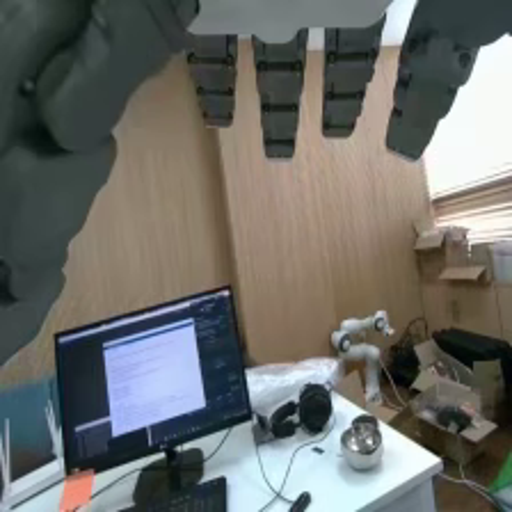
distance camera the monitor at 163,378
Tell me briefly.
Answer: In this image, the depth of the monitor at 163,378 is roughly 94.5 centimetres.
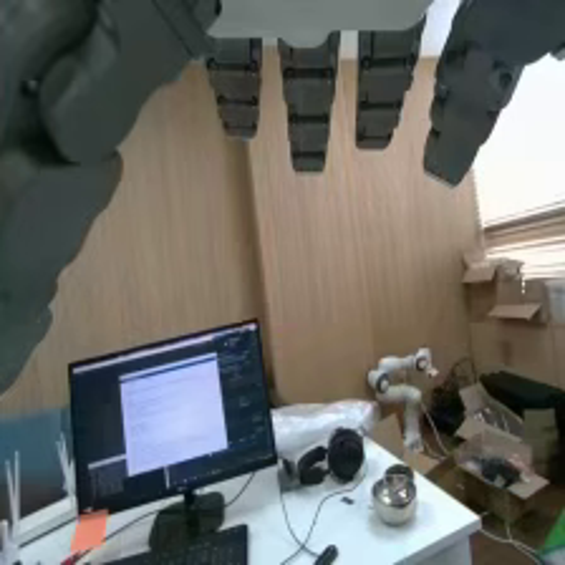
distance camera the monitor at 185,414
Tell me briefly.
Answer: In this image, the depth of the monitor at 185,414 is roughly 97.5 centimetres.
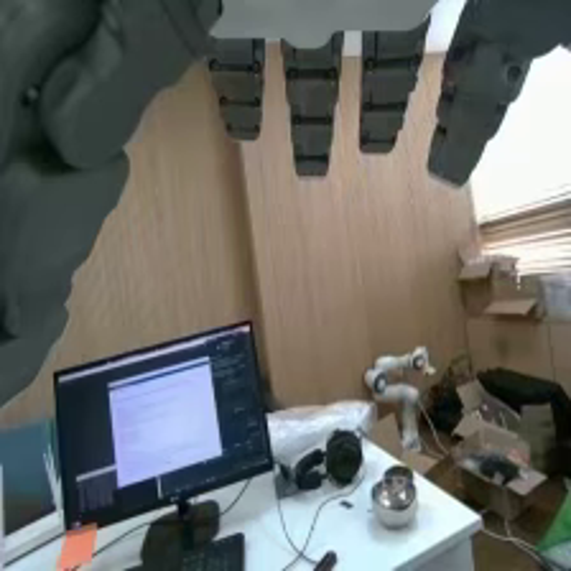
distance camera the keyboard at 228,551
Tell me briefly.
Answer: In this image, the depth of the keyboard at 228,551 is roughly 82.0 centimetres.
